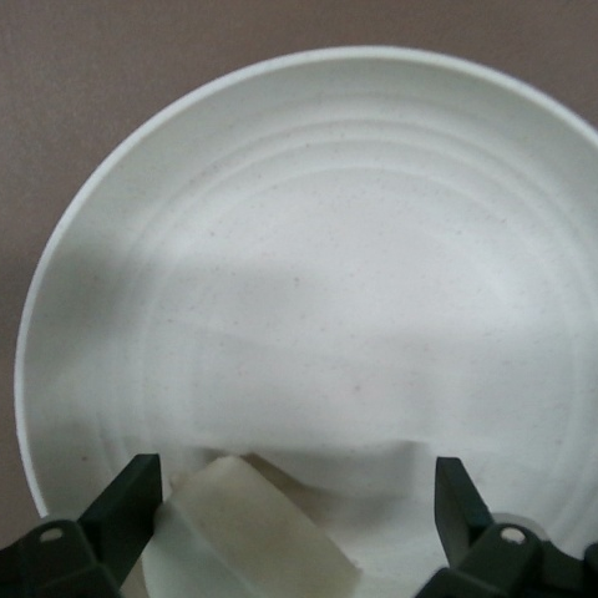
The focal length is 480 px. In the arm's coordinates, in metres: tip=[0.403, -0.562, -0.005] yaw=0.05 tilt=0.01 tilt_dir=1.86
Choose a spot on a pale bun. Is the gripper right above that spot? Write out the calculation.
Pale bun: at (253, 538)
Going straight down, the gripper lands at: (298, 486)
Gap right in the image ≈ -0.010 m
Gap up in the image ≈ 0.001 m
Image right, in the arm's axes = (cos(yaw), sin(yaw)) = (cos(0.05), sin(0.05)) = (0.999, 0.050)
Image up, in the arm's axes = (-sin(yaw), cos(yaw)) = (-0.050, 0.999)
Move = gap right * image right + gap up * image up = -0.010 * (0.999, 0.050) + 0.001 * (-0.050, 0.999) = (-0.010, 0.000) m
Goal = tip + move = (0.403, -0.562) + (-0.010, 0.000) = (0.393, -0.562) m
Length of the move = sqrt((-0.010)^2 + 0.000^2) = 0.010 m
Lined up (within 0.02 m)? 0.010 < 0.02, so yes
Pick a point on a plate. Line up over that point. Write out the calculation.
Plate: at (375, 287)
Going straight down, the gripper lands at: (298, 486)
Gap right in the image ≈ 0.026 m
Gap up in the image ≈ 0.068 m
Image right, in the arm's axes = (cos(yaw), sin(yaw)) = (cos(0.05), sin(0.05)) = (0.999, 0.050)
Image up, in the arm's axes = (-sin(yaw), cos(yaw)) = (-0.050, 0.999)
Move = gap right * image right + gap up * image up = 0.026 * (0.999, 0.050) + 0.068 * (-0.050, 0.999) = (0.023, 0.069) m
Goal = tip + move = (0.403, -0.562) + (0.023, 0.069) = (0.426, -0.493) m
Length of the move = sqrt(0.023^2 + 0.069^2) = 0.073 m
Lined up before moving (within 0.02 m)? 0.073 >= 0.02, so no
